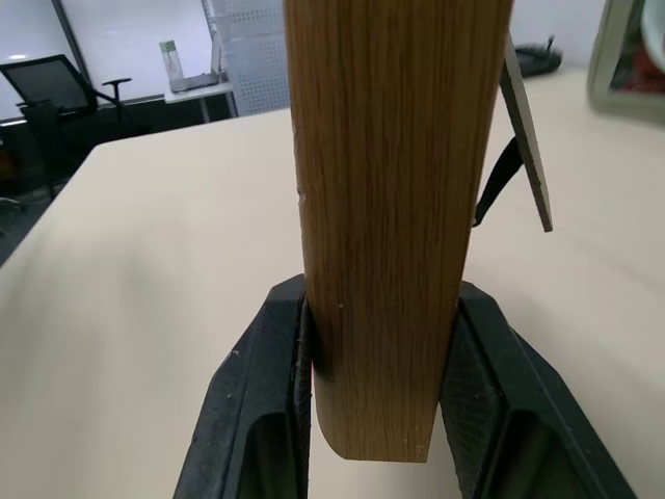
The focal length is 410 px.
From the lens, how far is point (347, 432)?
9.5 cm

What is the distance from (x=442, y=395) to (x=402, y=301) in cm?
2.7

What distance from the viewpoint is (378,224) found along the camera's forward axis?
67 millimetres

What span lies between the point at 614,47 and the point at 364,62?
0.47 meters

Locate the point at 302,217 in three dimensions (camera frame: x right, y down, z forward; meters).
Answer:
(-0.005, -0.005, 0.070)

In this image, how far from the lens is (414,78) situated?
5.9cm

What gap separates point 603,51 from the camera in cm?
40.8

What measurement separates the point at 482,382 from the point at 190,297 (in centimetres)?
21.1

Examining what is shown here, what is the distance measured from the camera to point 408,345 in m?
0.08

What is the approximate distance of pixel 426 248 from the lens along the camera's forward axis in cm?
6.9

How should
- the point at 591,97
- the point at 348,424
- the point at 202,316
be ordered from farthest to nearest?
1. the point at 591,97
2. the point at 202,316
3. the point at 348,424

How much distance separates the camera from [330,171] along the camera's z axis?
6.4cm

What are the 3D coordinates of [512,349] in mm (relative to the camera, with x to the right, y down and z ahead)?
(29, 16, 65)

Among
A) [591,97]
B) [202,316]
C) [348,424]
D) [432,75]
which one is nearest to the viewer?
[432,75]

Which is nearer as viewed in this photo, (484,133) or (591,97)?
(484,133)

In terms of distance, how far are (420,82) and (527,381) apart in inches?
1.84

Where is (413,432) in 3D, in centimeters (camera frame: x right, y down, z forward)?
(1.9, 4.1, 9.3)

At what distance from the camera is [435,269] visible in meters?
0.07

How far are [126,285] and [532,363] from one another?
0.26 m

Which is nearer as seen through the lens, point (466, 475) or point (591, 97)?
point (466, 475)

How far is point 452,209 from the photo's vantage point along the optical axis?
66 millimetres

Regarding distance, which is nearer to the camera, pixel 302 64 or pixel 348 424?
pixel 302 64
